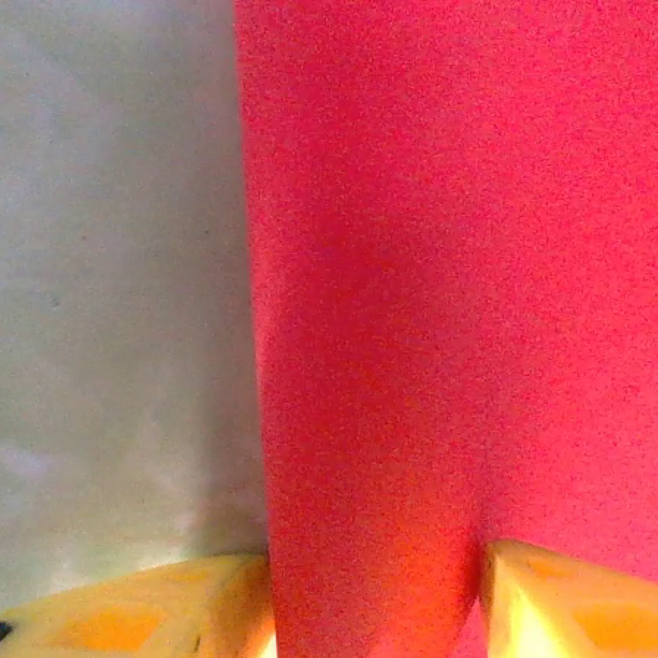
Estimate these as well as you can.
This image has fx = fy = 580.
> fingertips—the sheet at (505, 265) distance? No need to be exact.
approx. 0.05 m
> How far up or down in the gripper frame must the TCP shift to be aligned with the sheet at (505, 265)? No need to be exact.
up by 0.04 m
